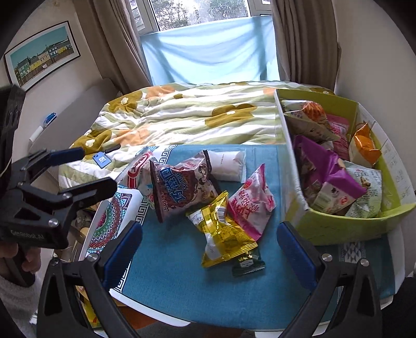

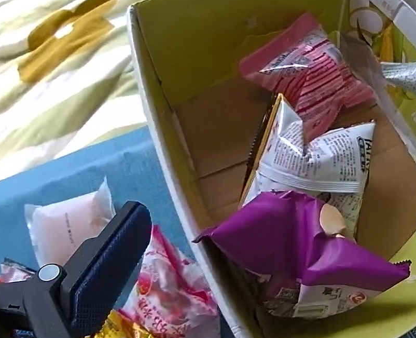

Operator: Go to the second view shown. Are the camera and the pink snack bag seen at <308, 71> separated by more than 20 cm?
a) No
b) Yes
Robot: b
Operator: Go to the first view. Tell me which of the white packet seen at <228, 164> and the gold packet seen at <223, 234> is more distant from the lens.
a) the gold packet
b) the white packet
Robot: b
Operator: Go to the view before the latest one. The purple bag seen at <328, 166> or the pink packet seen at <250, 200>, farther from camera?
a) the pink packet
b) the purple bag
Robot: a
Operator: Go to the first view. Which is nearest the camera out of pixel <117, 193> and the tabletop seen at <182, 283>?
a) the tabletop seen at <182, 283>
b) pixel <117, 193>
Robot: a
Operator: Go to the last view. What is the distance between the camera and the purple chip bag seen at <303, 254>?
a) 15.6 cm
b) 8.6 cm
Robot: a
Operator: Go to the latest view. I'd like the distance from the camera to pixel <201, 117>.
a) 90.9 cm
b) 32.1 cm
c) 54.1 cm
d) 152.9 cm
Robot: b
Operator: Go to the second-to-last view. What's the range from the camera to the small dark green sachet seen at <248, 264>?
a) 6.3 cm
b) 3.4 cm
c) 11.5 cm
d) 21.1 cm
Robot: d
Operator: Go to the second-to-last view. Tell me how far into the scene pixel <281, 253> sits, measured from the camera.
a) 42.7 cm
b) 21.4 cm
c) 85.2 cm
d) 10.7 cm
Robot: b
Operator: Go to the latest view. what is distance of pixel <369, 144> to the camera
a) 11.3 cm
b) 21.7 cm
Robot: b
